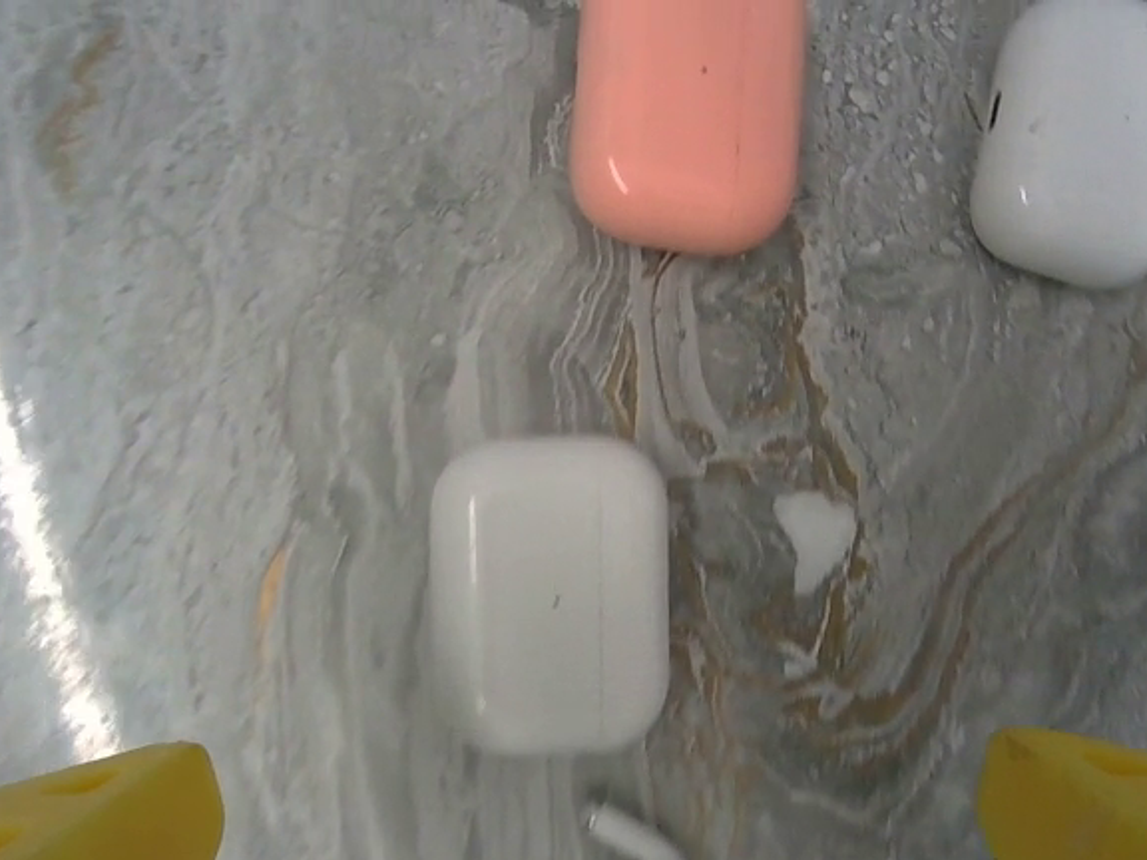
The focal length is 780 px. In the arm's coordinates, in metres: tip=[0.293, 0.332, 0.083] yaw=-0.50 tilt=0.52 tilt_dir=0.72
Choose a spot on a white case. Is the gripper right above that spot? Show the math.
White case: at (548, 592)
Spot straight below the gripper: (547, 688)
Error right in the picture ≈ 0.001 m
Error up in the picture ≈ 0.017 m
Picture right, in the arm's axes = (cos(yaw), sin(yaw)) = (cos(-0.50), sin(-0.50)) = (0.878, -0.479)
Picture up, in the arm's axes = (-sin(yaw), cos(yaw)) = (0.479, 0.878)
Move = error right × picture right + error up × picture up = 0.001 × (0.878, -0.479) + 0.017 × (0.479, 0.878) = (0.009, 0.014) m
Goal = tip + move = (0.293, 0.332) + (0.009, 0.014) = (0.302, 0.346) m
Distance to move = √(0.009² + 0.014²) = 0.017 m
Lined up (within 0.02 m)? 0.017 < 0.02, so yes
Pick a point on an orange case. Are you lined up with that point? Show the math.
Orange case: at (688, 122)
Spot straight below the gripper: (547, 688)
Error right in the picture ≈ 0.027 m
Error up in the picture ≈ 0.103 m
Picture right, in the arm's axes = (cos(yaw), sin(yaw)) = (cos(-0.50), sin(-0.50)) = (0.878, -0.479)
Picture up, in the arm's axes = (-sin(yaw), cos(yaw)) = (0.479, 0.878)
Move = error right × picture right + error up × picture up = 0.027 × (0.878, -0.479) + 0.103 × (0.479, 0.878) = (0.073, 0.078) m
Goal = tip + move = (0.293, 0.332) + (0.073, 0.078) = (0.366, 0.410) m
Distance to move = √(0.073² + 0.078²) = 0.107 m
Lined up (within 0.02 m)? 0.107 ≥ 0.02, so no
